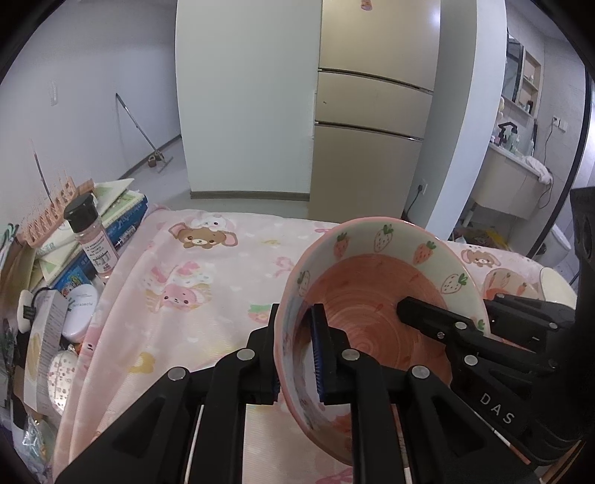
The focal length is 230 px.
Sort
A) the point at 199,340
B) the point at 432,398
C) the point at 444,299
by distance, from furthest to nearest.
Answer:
the point at 199,340 > the point at 444,299 > the point at 432,398

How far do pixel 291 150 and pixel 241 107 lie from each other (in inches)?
18.10

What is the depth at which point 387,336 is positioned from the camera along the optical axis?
5.43 inches

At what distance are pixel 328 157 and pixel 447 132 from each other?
0.76 meters

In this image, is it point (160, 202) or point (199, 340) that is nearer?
point (199, 340)

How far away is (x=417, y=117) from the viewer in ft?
2.60

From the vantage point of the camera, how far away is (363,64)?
0.67 meters

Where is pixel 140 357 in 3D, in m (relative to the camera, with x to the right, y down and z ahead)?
(-0.131, 0.088, 0.143)

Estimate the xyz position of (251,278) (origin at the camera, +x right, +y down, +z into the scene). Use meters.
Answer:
(-0.047, 0.027, 0.228)

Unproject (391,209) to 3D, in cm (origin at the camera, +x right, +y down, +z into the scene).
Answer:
(51.0, -22.6, 114.7)

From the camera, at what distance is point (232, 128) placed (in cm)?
136.0

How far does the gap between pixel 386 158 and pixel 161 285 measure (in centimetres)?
104.3

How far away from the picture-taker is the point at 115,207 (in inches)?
9.59

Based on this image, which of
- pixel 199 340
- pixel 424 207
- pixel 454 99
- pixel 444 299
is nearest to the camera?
pixel 444 299

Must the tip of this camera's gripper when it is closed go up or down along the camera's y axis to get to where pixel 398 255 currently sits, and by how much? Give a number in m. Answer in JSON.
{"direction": "up", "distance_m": 0.033}

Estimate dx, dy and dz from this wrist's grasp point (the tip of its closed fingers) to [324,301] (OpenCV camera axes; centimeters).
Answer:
(1.7, -0.5, 0.5)

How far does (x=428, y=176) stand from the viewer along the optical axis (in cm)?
124.4

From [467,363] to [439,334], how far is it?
36 mm

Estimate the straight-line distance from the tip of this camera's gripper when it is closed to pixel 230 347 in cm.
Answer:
8.0

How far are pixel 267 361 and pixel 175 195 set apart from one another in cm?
206.1

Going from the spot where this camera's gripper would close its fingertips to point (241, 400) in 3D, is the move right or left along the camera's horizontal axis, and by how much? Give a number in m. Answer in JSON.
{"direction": "left", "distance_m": 0.018}

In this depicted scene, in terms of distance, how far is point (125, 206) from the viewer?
24.6 cm

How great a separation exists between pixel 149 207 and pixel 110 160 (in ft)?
8.29

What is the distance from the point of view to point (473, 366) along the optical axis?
67mm

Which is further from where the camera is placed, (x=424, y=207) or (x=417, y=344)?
(x=424, y=207)

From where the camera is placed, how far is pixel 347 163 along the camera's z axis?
38.96 inches

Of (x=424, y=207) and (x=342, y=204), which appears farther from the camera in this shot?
(x=424, y=207)
